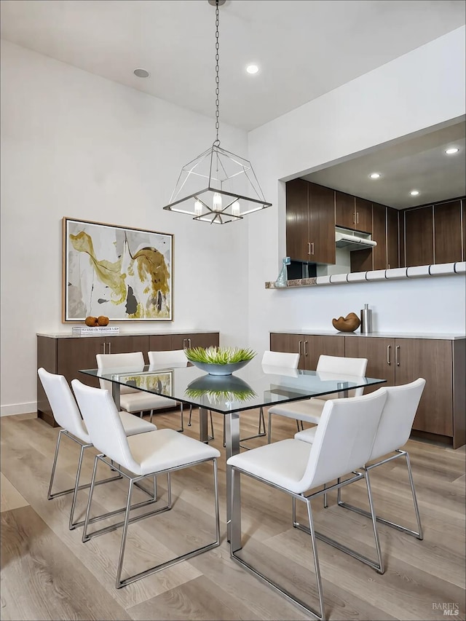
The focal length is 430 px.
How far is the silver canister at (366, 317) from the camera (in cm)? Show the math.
Edges: (366, 303), (366, 334)
Actual span ≈ 30.9 cm
Span in pixels = 334 - 303 = 31 px
Depth = focal length · actual span / span in pixels = 430 · 30.9 / 31 = 428.6 cm
